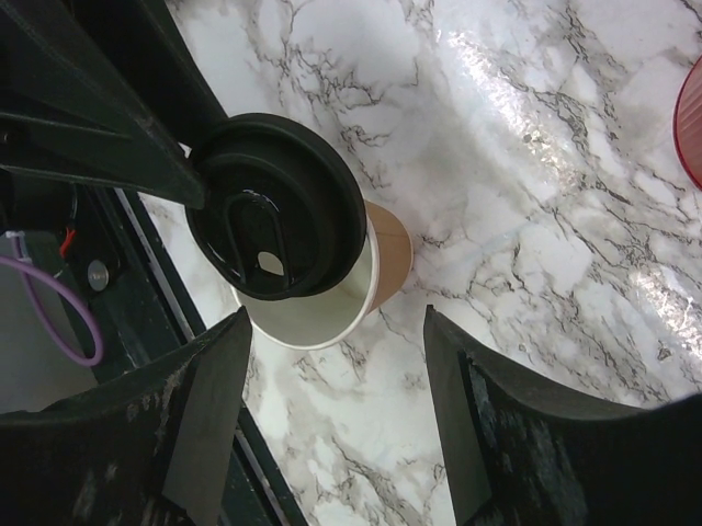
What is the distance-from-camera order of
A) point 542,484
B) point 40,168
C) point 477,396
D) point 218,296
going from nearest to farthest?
1. point 542,484
2. point 477,396
3. point 40,168
4. point 218,296

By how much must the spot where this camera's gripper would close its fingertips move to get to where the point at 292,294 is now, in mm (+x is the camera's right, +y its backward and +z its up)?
(-21, -44, 7)

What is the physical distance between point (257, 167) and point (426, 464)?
0.23 metres

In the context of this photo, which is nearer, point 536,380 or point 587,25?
point 536,380

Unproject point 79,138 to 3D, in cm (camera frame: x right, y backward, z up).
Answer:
(-10.3, -15.9, 4.7)

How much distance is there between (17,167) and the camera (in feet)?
0.52

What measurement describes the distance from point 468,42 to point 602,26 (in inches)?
2.76

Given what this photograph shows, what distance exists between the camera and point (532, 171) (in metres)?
0.25

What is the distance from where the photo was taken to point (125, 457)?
67 millimetres

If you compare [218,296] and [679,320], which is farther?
[218,296]

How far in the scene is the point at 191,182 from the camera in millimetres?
167

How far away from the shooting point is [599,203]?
0.762ft

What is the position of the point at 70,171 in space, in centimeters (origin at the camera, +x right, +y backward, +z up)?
(-11.0, -16.6, 3.7)

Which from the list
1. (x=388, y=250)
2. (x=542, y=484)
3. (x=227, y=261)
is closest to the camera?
(x=542, y=484)

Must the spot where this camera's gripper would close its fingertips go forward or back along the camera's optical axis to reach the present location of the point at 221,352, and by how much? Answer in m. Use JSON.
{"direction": "back", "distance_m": 0.035}

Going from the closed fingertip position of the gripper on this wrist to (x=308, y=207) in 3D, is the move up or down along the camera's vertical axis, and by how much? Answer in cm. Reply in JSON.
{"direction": "up", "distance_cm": 4.2}

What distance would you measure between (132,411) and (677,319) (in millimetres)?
253

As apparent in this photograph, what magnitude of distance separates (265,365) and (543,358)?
0.20m

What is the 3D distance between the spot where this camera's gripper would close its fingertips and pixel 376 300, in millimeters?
66

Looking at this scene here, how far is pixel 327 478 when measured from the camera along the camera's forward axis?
323mm

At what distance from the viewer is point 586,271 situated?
0.24m

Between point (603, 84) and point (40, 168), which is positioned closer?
point (40, 168)

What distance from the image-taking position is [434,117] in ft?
0.88

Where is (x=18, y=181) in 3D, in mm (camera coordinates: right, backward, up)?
(-290, -368, 73)

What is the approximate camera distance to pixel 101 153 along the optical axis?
16.3 centimetres

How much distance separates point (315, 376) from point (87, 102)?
9.11 inches

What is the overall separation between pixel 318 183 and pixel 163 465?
0.12m
